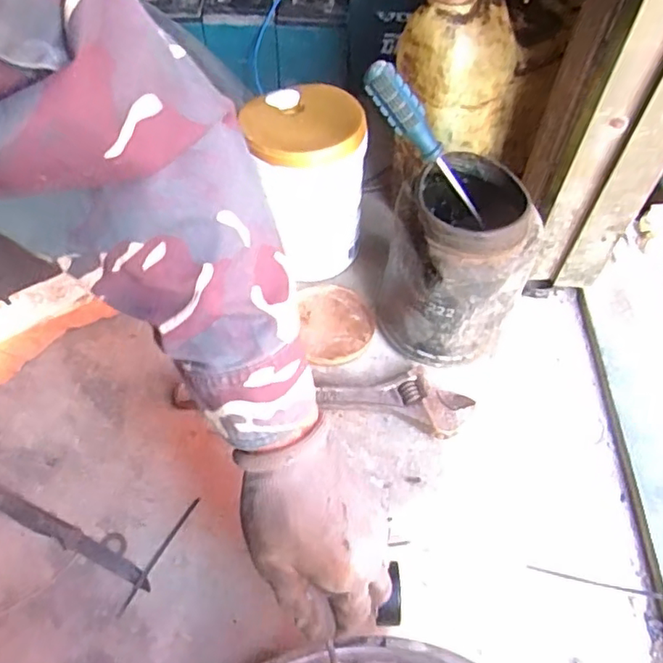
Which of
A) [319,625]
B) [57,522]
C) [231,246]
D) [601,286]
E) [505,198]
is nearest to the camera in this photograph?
[231,246]

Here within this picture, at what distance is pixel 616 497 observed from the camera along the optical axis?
512 mm

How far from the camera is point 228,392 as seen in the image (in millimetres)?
349

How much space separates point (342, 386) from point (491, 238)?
0.206m

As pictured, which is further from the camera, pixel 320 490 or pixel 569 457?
pixel 569 457

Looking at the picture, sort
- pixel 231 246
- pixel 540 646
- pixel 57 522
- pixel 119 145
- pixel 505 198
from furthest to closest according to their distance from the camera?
pixel 505 198 → pixel 57 522 → pixel 540 646 → pixel 231 246 → pixel 119 145

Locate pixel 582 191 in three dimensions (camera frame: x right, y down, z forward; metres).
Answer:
(0.226, -0.126, 0.520)

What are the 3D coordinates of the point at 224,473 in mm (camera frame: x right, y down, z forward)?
(-98, 130, 530)

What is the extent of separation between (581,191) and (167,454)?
1.476 ft

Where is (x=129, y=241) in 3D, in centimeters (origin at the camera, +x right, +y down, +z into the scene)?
(-10.7, -4.8, 30.7)

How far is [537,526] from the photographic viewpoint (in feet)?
1.634

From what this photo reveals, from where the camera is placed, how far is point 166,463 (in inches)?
21.16

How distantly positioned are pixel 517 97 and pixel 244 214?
40.8 centimetres

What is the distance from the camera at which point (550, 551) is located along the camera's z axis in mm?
487

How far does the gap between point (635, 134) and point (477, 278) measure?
0.167m

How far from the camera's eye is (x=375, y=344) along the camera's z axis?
23.92 inches

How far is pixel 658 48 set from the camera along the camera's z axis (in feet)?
1.348

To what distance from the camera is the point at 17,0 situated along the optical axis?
0.210m

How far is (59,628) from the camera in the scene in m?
0.458

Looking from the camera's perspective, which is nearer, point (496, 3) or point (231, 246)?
point (231, 246)

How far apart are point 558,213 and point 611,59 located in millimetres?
144

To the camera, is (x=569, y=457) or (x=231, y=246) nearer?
(x=231, y=246)

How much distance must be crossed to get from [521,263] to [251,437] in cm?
28.4
